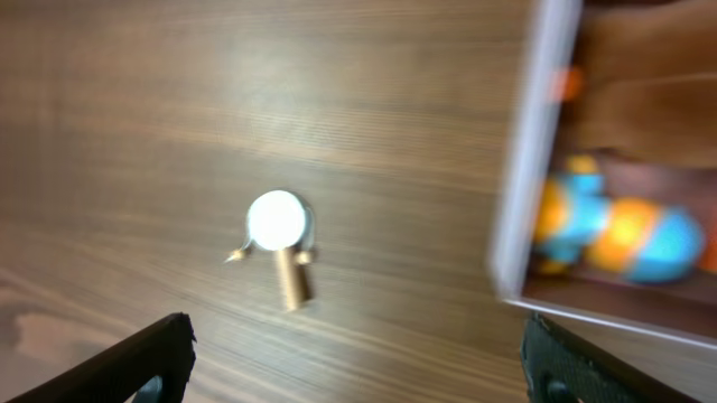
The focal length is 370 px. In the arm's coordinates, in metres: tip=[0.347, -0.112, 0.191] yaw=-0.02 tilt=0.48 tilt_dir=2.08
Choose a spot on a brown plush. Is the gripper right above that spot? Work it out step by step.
Brown plush: at (643, 108)
Where the gripper would land: (423, 234)
Error right in the image ≈ 0.120 m
Error up in the image ≈ 0.080 m
Image right, in the arm's axes = (cos(yaw), sin(yaw)) = (cos(-0.02), sin(-0.02)) = (1.000, -0.020)
Image up, in the arm's axes = (-sin(yaw), cos(yaw)) = (0.020, 1.000)
Move = error right × image right + error up × image up = 0.120 × (1.000, -0.020) + 0.080 × (0.020, 1.000) = (0.122, 0.078) m
New position = tip + move = (0.347, -0.112) + (0.122, 0.078) = (0.469, -0.034) m
Distance to move = √(0.122² + 0.078²) = 0.145 m
Lined up (within 0.02 m)? 0.145 ≥ 0.02, so no
